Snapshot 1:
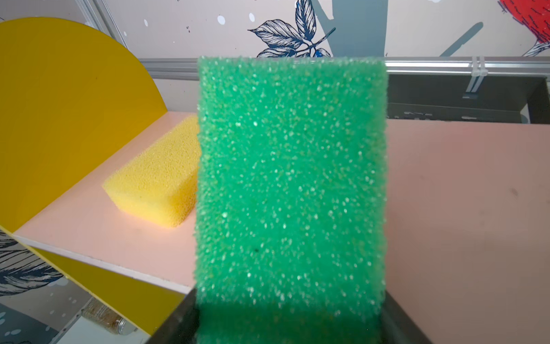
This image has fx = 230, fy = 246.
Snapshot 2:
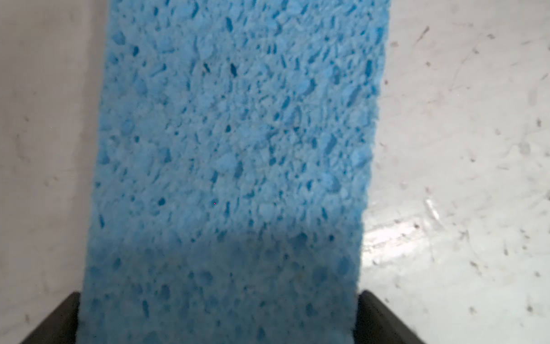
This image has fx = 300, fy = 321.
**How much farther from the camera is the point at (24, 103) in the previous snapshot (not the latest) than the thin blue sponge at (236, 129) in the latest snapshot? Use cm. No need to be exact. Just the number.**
12

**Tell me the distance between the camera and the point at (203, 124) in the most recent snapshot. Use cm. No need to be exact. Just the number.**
8

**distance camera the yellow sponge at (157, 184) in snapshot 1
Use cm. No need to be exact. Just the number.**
18

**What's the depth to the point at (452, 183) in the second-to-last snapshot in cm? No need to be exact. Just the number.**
17

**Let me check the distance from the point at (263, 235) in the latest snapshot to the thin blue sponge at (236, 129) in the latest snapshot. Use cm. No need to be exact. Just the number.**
3

